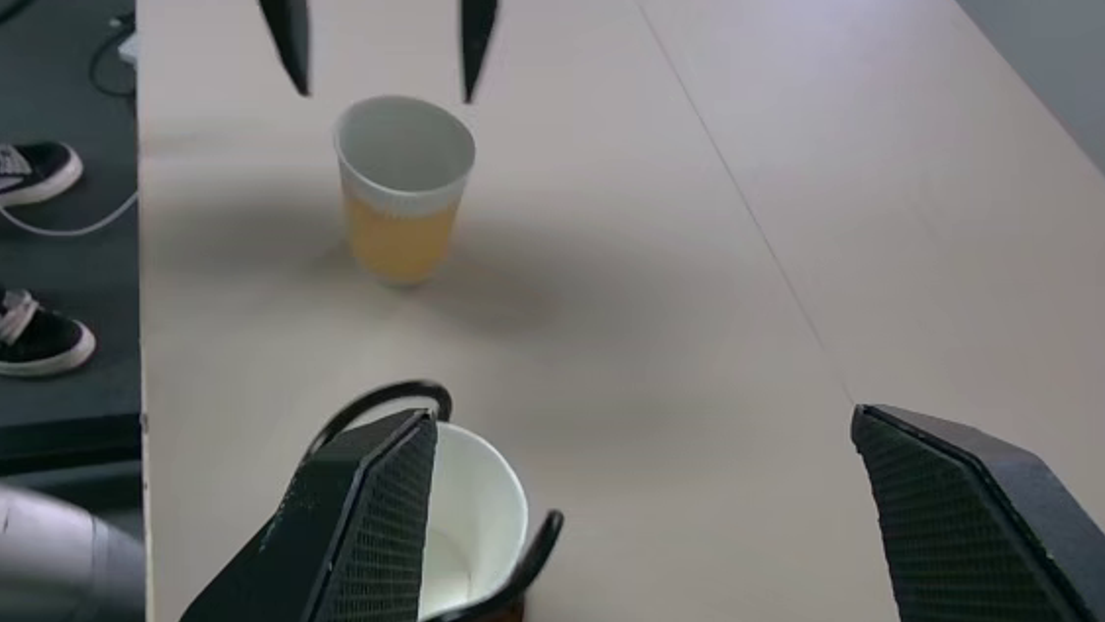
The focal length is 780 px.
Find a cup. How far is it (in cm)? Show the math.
Pixel: (405, 154)
Edges: (404, 97), (404, 283)
Span in pixels = 283 - 97 = 186 px
Real span ≈ 10.1 cm
Depth = focal length * real span / span in pixels = 780 * 10.1 / 186 = 42.4 cm
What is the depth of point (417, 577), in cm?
9.2
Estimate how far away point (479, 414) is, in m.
0.41
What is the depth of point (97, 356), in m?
1.12
